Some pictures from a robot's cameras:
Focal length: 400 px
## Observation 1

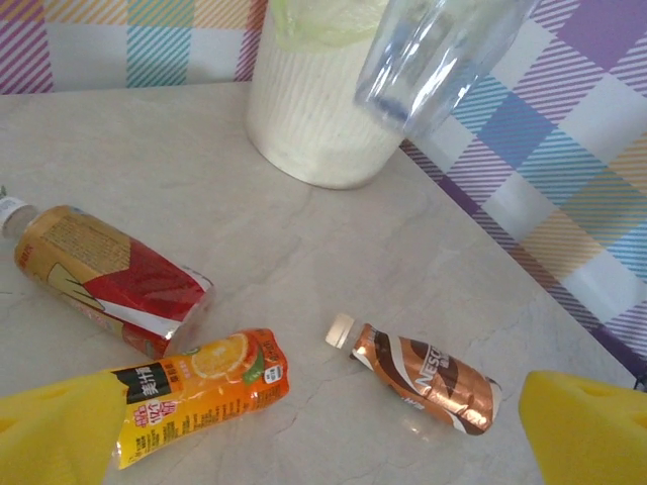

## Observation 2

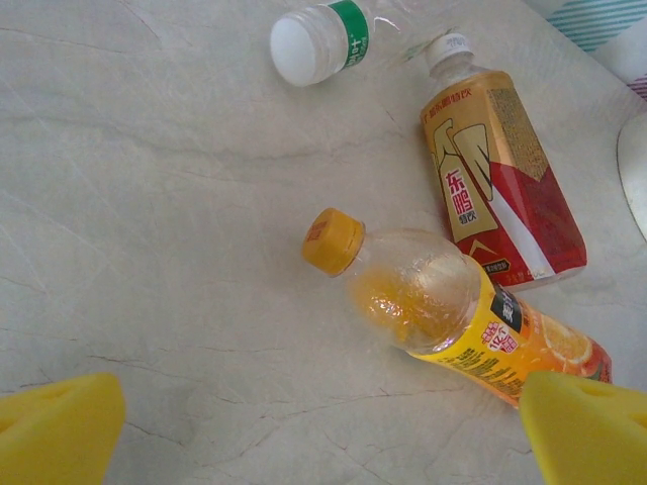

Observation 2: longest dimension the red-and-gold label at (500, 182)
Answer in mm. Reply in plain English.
About 133 mm, I think.
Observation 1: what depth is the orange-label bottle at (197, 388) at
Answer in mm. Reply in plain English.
I'd say 264 mm.
